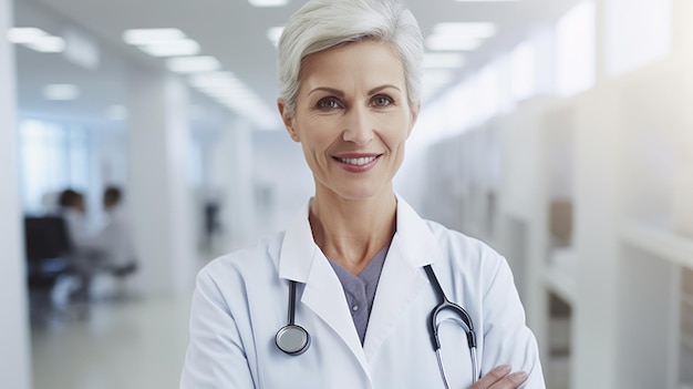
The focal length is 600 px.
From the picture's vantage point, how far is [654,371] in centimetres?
211

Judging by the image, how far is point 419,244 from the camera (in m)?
1.10

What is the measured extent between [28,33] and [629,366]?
155 inches

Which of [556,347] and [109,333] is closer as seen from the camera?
[556,347]

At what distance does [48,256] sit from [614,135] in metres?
4.64

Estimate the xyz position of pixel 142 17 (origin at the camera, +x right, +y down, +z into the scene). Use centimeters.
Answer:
(-116, -100, 338)

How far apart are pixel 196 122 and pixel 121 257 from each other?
7044mm

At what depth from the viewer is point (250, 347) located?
1006 millimetres

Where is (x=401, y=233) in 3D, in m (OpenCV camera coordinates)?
(0.10, 0.07, 1.10)

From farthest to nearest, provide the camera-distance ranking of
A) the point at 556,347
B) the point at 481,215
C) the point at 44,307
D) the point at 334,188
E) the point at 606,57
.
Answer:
the point at 44,307, the point at 481,215, the point at 556,347, the point at 606,57, the point at 334,188

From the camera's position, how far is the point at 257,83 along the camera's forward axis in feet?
17.9

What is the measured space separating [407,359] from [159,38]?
3504 mm

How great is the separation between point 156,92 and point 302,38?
16.9 feet

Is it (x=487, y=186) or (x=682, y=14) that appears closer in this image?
(x=682, y=14)

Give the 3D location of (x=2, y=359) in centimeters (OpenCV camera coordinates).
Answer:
(-131, 63, 228)

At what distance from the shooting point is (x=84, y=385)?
3.47 metres

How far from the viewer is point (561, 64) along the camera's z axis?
142 inches

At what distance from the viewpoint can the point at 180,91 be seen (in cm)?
613

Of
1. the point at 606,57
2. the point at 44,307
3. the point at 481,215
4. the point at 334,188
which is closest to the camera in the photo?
the point at 334,188

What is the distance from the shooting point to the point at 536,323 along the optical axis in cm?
307

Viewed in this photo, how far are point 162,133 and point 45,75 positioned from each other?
163 centimetres

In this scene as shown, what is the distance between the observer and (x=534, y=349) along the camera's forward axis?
107cm

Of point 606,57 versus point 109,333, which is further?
point 109,333
